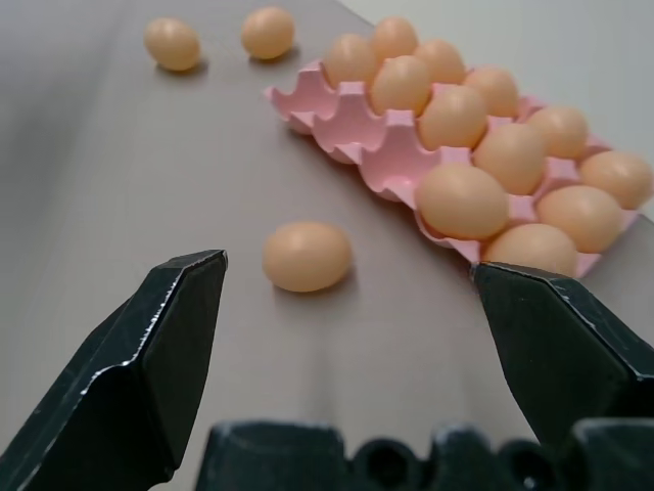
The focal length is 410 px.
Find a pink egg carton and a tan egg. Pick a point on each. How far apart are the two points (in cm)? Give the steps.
Pink egg carton: at (382, 145), depth ≈ 26.0 cm
Tan egg: at (171, 41), depth ≈ 32.4 cm
Offset in the image plane ≈ 18.9 cm
Depth offset = 32.4 - 26.0 = 6.4 cm
Distance = √(offset in the image plane² + depth offset²) = √(18.9² + 6.4²) = 20.0 cm
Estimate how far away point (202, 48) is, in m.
0.371
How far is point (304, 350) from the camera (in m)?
0.207
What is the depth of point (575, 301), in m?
0.068
